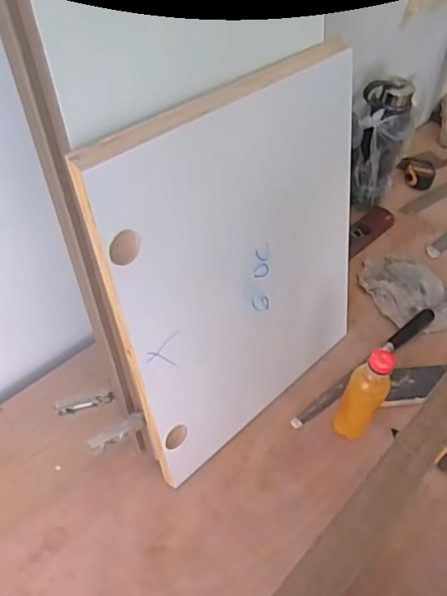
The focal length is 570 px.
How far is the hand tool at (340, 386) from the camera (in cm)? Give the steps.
Opposite edges: (294, 428), (433, 310)
Physical size parallel to the image plane ≈ 29.0 cm
Size in the image = √((433 - 294)² + (428 - 310)²) = 182 px
Distance from the camera = focal length · physical size / size in the image = 570 · 29.0 / 182 = 90.8 cm
